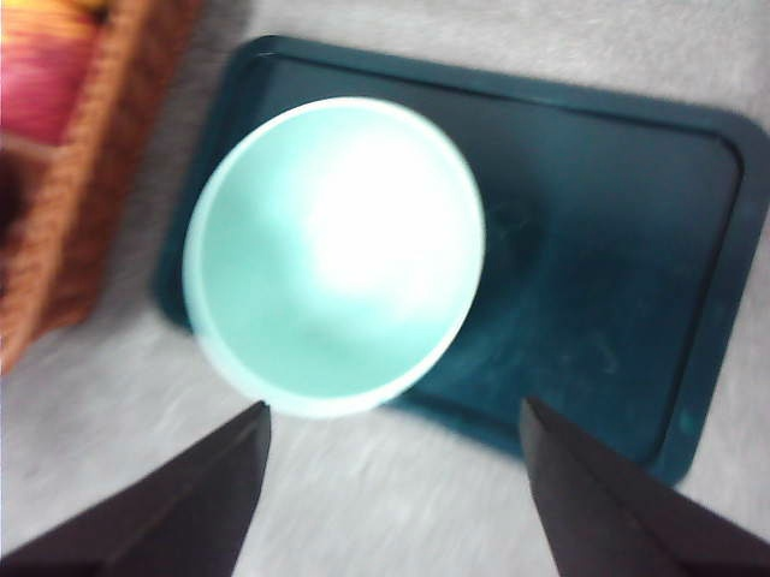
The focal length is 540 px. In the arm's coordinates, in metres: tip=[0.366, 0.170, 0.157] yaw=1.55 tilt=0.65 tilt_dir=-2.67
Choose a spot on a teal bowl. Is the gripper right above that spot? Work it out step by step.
Teal bowl: pixel (338, 253)
Spot straight below the gripper: (490, 407)
Gap right in the picture ~ -0.072 m
Gap up in the picture ~ 0.073 m
Picture right, in the arm's axes = (cos(yaw), sin(yaw)) = (cos(1.55), sin(1.55)) = (0.021, 1.000)
Picture up, in the arm's axes = (-sin(yaw), cos(yaw)) = (-1.000, 0.021)
Move = gap right * picture right + gap up * picture up = -0.072 * (0.021, 1.000) + 0.073 * (-1.000, 0.021) = (-0.075, -0.070) m
Target = tip + move = (0.366, 0.170) + (-0.075, -0.070) = (0.291, 0.100) m
Distance to move = sqrt((-0.075)**2 + (-0.070)**2) = 0.103 m
Lined up (within 0.02 m)? 0.103 >= 0.02, so no
